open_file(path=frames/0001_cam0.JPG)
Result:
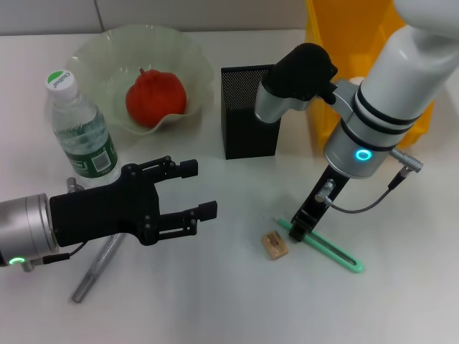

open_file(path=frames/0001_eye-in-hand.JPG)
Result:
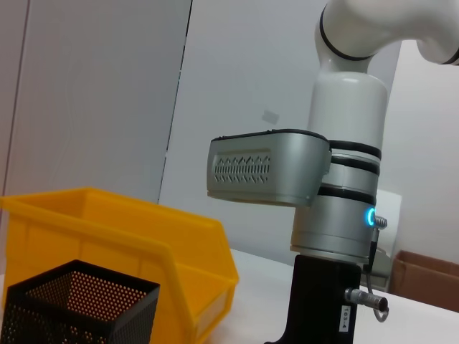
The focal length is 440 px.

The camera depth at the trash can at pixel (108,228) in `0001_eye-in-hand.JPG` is 39.1 centimetres.
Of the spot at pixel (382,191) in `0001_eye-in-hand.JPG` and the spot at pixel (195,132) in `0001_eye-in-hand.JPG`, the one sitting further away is the spot at pixel (382,191) in `0001_eye-in-hand.JPG`.
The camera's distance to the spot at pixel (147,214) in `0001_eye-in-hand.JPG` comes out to 51.8 centimetres.
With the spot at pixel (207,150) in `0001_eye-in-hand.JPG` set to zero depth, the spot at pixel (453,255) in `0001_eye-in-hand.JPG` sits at 175.0 centimetres.
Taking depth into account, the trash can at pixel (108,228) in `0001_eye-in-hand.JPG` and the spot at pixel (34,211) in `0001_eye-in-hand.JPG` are 7.6 centimetres apart.
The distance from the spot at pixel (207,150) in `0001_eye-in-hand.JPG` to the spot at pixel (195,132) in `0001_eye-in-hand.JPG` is 4.5 centimetres.
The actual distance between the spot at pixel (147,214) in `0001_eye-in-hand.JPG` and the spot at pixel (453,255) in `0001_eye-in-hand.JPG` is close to 258.6 centimetres.
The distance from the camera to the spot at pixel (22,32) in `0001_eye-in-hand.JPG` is 49.4 centimetres.
